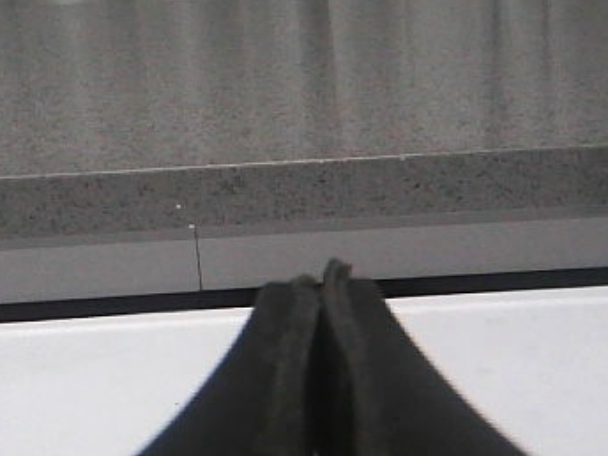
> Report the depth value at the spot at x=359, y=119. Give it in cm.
58.9 centimetres
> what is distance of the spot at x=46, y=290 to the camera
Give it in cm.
55.9 centimetres
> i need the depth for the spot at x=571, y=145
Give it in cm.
51.3 centimetres
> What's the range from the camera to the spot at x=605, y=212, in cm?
53.6 centimetres
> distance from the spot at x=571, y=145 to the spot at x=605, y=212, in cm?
5.3 centimetres
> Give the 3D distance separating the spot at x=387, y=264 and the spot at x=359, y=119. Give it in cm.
10.4 centimetres
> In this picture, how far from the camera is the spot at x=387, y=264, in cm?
55.7 centimetres
